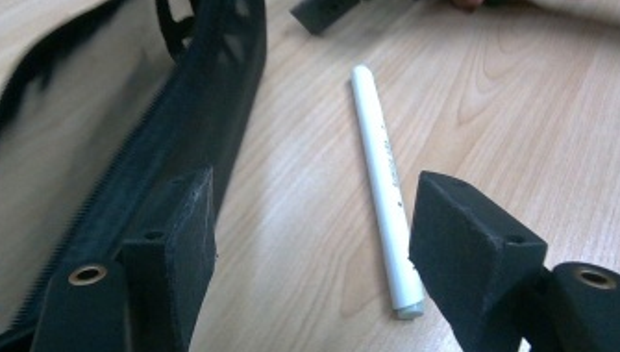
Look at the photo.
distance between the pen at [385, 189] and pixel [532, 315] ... 11.7 cm.
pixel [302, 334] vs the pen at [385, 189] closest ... Pixel [302, 334].
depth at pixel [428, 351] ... 15.6 cm.
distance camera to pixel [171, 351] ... 7.3 cm.
